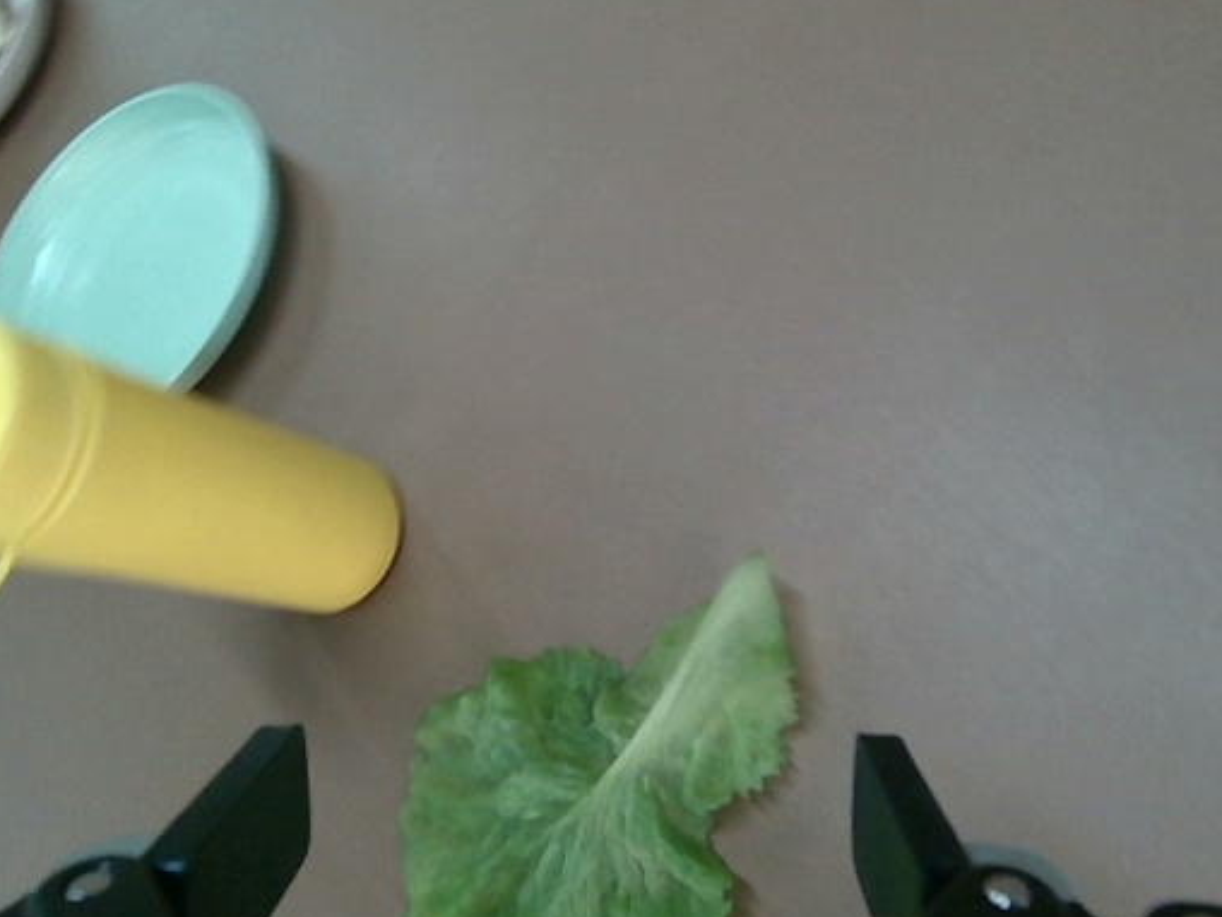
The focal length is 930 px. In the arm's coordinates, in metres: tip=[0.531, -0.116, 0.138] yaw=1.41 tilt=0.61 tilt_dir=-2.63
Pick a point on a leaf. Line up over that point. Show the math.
Leaf: at (612, 800)
Where the gripper would land: (798, 748)
Offset right in the image ≈ -0.055 m
Offset up in the image ≈ -0.014 m
Image right, in the arm's axes = (cos(yaw), sin(yaw)) = (cos(1.41), sin(1.41)) = (0.160, 0.987)
Image up, in the arm's axes = (-sin(yaw), cos(yaw)) = (-0.987, 0.160)
Move = offset right × image right + offset up × image up = -0.055 × (0.160, 0.987) + (-0.014) × (-0.987, 0.160) = (0.005, -0.057) m
Goal = tip + move = (0.531, -0.116) + (0.005, -0.057) = (0.536, -0.173) m
Length of the move = √(0.005² + (-0.057)²) = 0.057 m
Lined up to begin with (within 0.02 m)? 0.057 ≥ 0.02, so no
